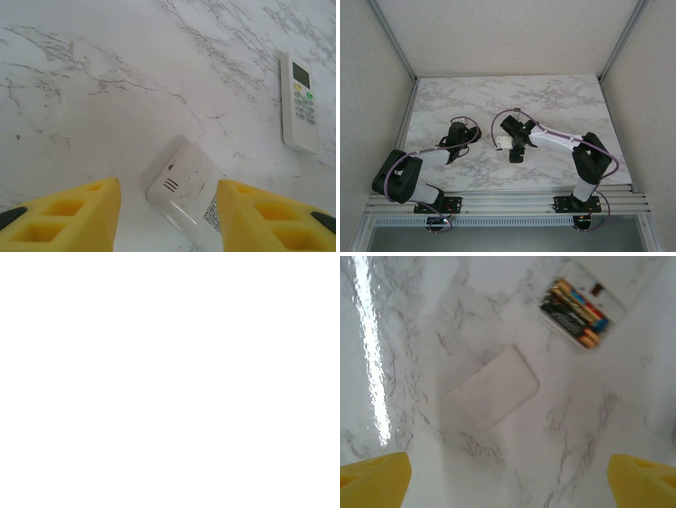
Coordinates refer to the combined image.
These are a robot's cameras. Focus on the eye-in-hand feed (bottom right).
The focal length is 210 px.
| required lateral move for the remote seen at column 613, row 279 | right |
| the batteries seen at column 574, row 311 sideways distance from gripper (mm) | 40 to the right |
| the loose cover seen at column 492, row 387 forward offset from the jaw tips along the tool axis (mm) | 60 |
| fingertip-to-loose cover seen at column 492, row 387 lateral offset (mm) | 12 to the left |
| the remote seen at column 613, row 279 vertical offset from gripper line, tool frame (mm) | 77 up |
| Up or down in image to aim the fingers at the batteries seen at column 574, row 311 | up |
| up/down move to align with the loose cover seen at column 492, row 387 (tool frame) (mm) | 9 up |
